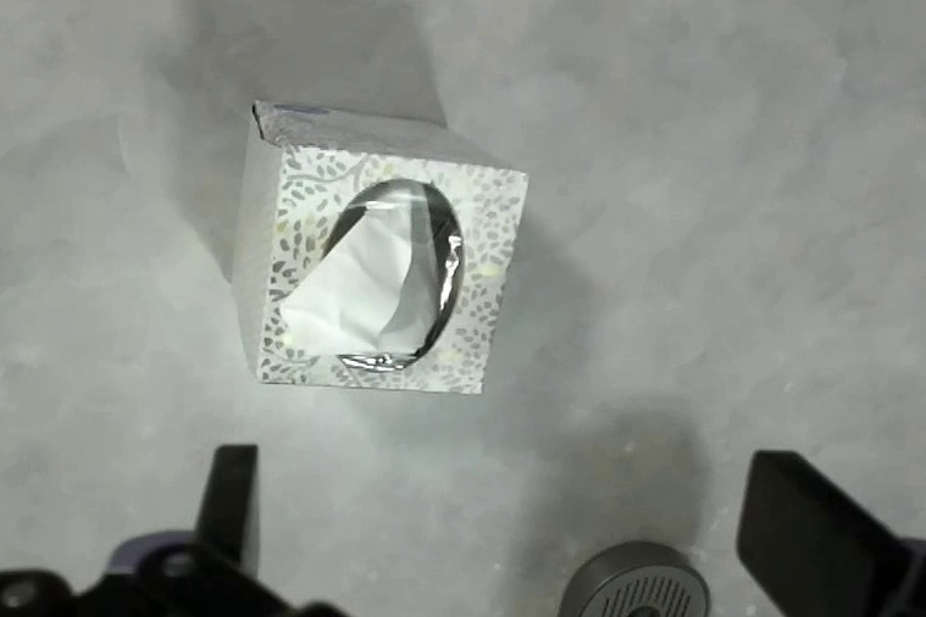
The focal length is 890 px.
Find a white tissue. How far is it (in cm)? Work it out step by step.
Position in the image: (359, 309)
Edges: (357, 222), (360, 354)
Size in pixels = √((360 − 357)² + (354 − 222)²) = 132 px
True size ≈ 5.8 cm
Distance = focal length × true size ÷ size in pixels = 890 × 5.8 ÷ 132 = 39.1 cm
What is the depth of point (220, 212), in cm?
51.2
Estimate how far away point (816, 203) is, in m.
0.581
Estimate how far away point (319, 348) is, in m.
0.370
